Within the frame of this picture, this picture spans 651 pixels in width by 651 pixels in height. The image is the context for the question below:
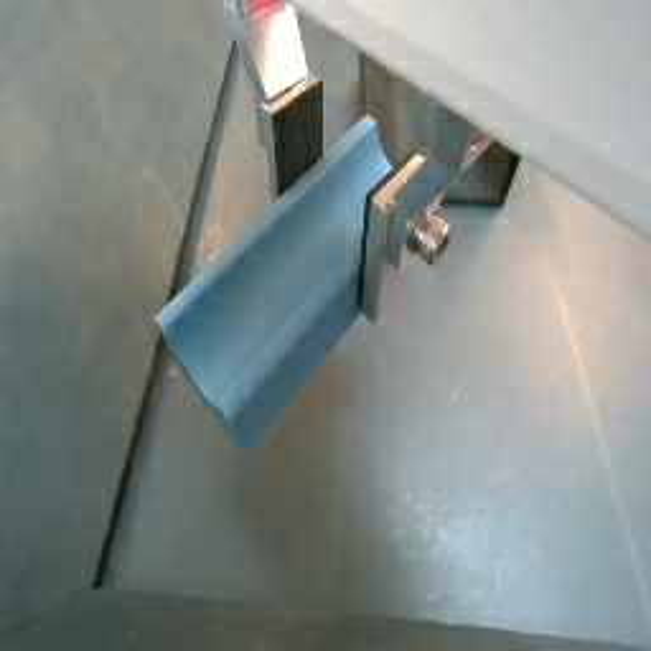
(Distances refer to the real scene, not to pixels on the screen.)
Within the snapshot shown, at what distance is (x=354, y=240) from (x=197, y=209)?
179 mm

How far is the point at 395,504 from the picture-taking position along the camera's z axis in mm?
198

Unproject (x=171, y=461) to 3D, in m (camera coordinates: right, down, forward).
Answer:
(-0.078, 0.054, 0.210)

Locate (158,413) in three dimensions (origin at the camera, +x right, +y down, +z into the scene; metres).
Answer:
(-0.089, 0.037, 0.221)

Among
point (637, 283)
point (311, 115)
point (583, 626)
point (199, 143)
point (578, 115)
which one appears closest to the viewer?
point (578, 115)

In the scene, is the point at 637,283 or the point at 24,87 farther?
the point at 637,283

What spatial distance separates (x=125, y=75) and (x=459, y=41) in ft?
0.901

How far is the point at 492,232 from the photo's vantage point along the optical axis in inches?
10.96

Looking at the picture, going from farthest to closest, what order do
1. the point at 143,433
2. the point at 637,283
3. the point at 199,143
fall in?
the point at 199,143 → the point at 637,283 → the point at 143,433

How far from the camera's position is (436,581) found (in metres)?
0.183

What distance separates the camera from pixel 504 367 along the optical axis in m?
0.232

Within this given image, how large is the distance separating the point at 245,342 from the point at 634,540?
0.200 metres

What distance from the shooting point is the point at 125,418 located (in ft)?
0.675

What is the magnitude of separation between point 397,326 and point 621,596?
14.4cm

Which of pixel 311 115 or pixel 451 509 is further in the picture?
pixel 451 509

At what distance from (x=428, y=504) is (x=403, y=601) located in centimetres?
3.7

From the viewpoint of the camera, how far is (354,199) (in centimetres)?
15.9

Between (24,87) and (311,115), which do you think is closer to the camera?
(311,115)

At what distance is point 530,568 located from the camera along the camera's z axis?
0.184 metres

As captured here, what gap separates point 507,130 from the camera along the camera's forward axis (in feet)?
0.217

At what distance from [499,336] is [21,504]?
25.2cm

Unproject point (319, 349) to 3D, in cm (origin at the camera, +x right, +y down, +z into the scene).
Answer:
(0.0, 0.7, 14.4)

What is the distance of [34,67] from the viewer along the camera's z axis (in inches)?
8.88
